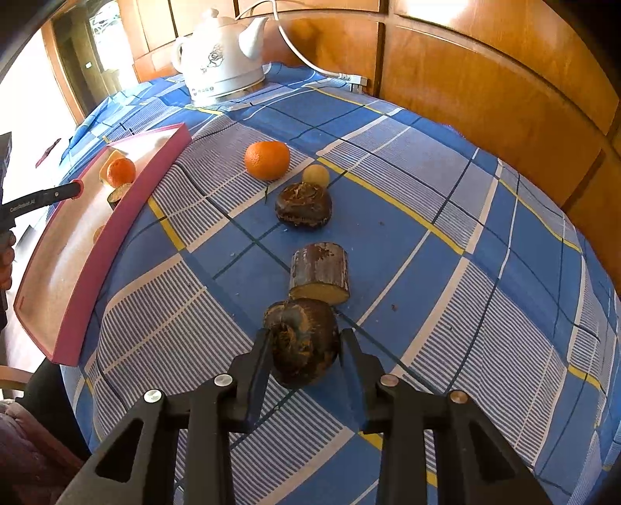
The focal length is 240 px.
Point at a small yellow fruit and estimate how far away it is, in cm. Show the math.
Pixel: (315, 174)
Edges: (303, 171), (329, 178)
Apparent span = √((329 − 303)² + (178 − 171)²) = 27 px
Real span ≈ 2.3 cm
Depth = focal length × real span ÷ apparent span = 240 × 2.3 ÷ 27 = 20.4 cm
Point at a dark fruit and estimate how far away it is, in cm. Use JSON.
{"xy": [302, 328], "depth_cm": 11.3}
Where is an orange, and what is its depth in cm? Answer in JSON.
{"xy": [266, 160], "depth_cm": 18.5}
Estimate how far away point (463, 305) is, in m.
0.148
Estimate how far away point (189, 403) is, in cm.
6.8
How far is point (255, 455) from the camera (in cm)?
10.9
